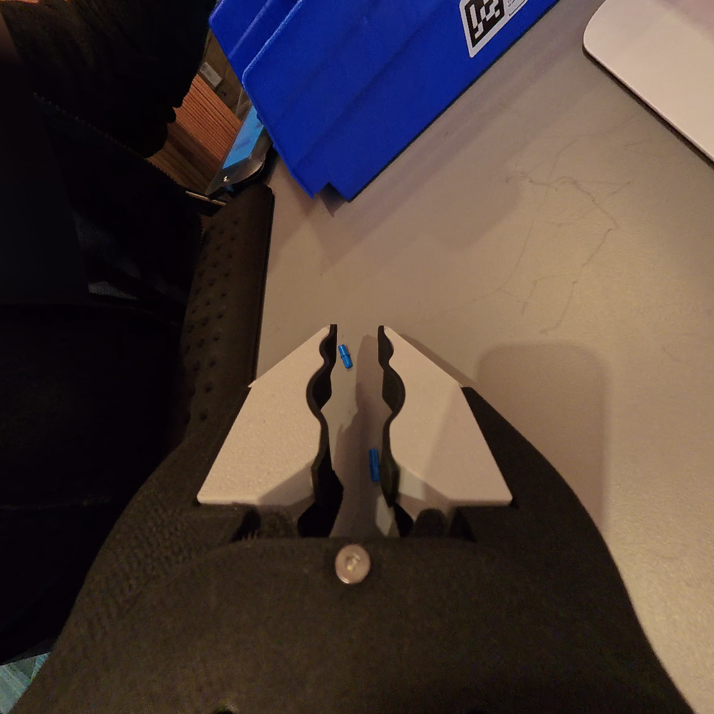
(1) Please report the distance between the lens and the point at column 215, row 176. Tell me briefly.
Solution: Around 367 millimeters.
(2) How far from the camera would you say the point at column 357, row 470 is? Tell me briefly.
Solution: Around 165 millimeters.
(3) From where the camera stands, is the point at column 512, row 221 or the point at column 452, row 453 closer? Tell me briefly.
Solution: It's the point at column 452, row 453.
(4) Is the point at column 600, row 306 or the point at column 95, row 351 the nearer one? Tell me briefly.
Solution: Going with the point at column 600, row 306.
